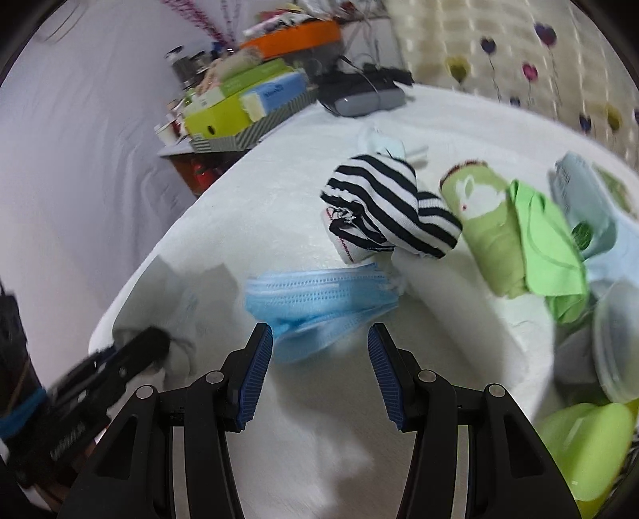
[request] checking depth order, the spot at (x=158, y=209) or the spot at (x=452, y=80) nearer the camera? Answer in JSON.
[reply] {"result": "spot at (x=452, y=80)"}
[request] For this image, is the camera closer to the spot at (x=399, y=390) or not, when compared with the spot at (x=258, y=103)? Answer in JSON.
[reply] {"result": true}
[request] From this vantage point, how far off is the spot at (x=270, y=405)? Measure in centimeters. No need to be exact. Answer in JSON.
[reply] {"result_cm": 14}
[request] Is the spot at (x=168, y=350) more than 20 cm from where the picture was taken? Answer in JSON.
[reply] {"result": false}
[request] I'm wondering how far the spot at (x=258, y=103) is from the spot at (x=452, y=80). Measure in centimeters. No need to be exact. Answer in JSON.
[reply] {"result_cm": 45}
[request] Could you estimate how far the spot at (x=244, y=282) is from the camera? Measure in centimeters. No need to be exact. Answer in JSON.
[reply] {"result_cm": 20}
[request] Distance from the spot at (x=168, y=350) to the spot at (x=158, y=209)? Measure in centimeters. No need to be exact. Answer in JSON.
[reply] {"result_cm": 102}
